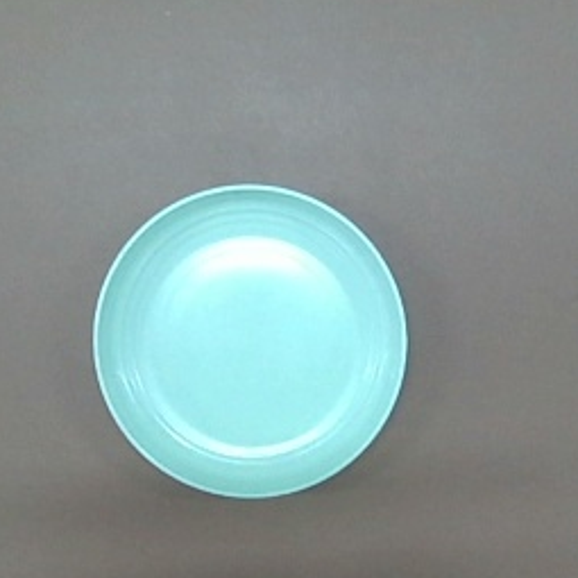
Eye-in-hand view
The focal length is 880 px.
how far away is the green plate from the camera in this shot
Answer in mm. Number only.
572
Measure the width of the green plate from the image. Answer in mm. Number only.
195
